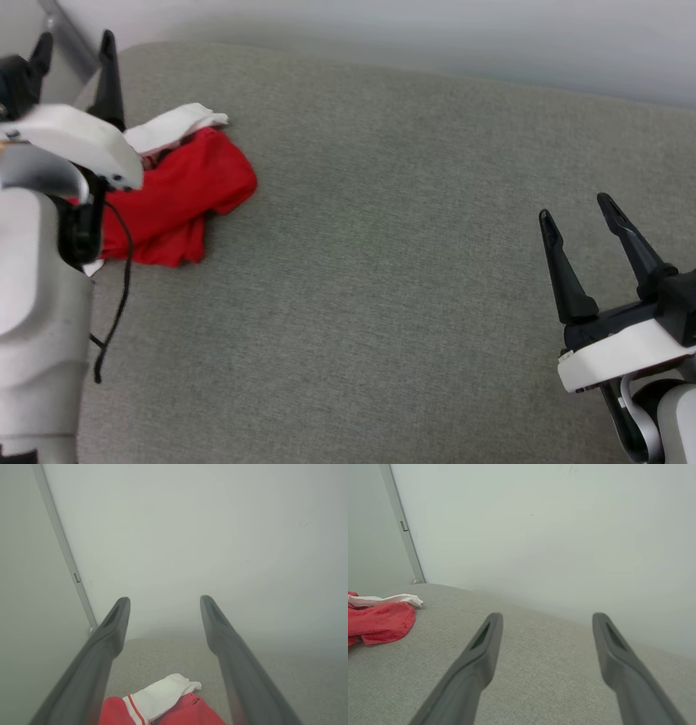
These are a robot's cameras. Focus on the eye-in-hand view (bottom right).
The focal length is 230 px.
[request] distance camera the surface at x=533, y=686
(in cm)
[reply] 26.8 cm
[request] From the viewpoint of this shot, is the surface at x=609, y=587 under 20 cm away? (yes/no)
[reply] no
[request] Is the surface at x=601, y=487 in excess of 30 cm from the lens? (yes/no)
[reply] yes
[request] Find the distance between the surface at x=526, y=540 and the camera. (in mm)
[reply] 591 mm
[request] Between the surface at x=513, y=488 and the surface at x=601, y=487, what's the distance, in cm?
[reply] 21.7 cm
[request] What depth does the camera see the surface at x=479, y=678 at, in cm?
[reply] 7.9 cm
